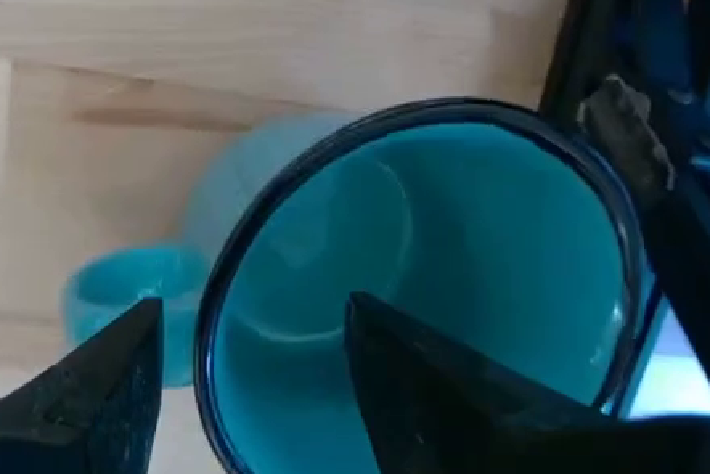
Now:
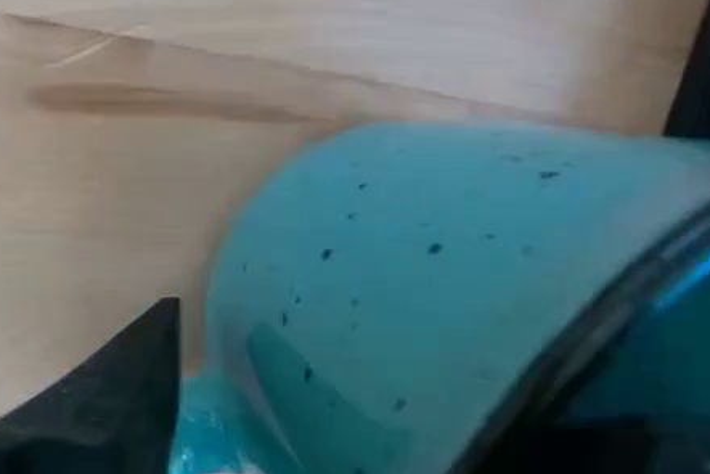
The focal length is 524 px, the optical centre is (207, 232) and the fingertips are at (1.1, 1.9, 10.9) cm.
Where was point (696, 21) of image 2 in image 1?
[549, 58]
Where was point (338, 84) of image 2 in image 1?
[273, 103]
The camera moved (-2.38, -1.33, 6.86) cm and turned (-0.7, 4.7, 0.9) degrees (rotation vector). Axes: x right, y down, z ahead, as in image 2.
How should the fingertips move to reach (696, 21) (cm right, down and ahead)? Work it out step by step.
In image 1: (549, 58)
Lens distortion: small
With the camera's turn undone = (549, 58) rotated by (0.7, -4.7, -0.9) degrees = (489, 55)
Shift in x = 489 − 696 = -207 px
Pixels from centre = 489 − 207 = 282 px
Depth = (focal length × move right − pixels from centre × move ahead) ÷ shift = (524 × (-2.38) − 282 × 6.86) ÷ (-207) = (-1247.12 − 1934.52) ÷ (-207) = -3181.64 ÷ (-207) = 15.4 cm
Right of the camera ≈ 14.5 cm
Down from the camera ≈ -6.3 cm
From the fingertips = (right, down, depth) − fingertips = (14.5, -6.3, 15.4) − (1.1, 1.9, 10.9) = (13.4, -8.2, 4.5) cm
Between the fingers? no
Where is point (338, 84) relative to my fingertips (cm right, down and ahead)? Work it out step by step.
In image 1: (273, 103)
Lens distortion: small
With the camera's turn undone = (273, 103) rotated by (0.7, -4.7, -0.9) degrees = (228, 96)
Shift in x = 228 − 338 = -110 px
Pixels from centre = 228 − 207 = 21 px
Depth = (focal length × move right − pixels from centre × move ahead) ÷ shift = (524 × (-2.38) − 21 × 6.86) ÷ (-110) = (-1247.12 − 144.06) ÷ (-110) = -1391.18 ÷ (-110) = 12.6 cm
Right of the camera = (x − centre x) × depth ÷ focal length = (338 − 207) × 12.6 ÷ 524 = 3.1 cm
Down from the camera = (y − centre y) × depth ÷ focal length = (84 − 232) × 12.6 ÷ 524 = -3.6 cm
From the fingertips = (right, down, depth) − fingertips = (3.1, -3.6, 12.6) − (1.1, 1.9, 10.9) = (2.0, -5.5, 1.7) cm
Between the fingers? no
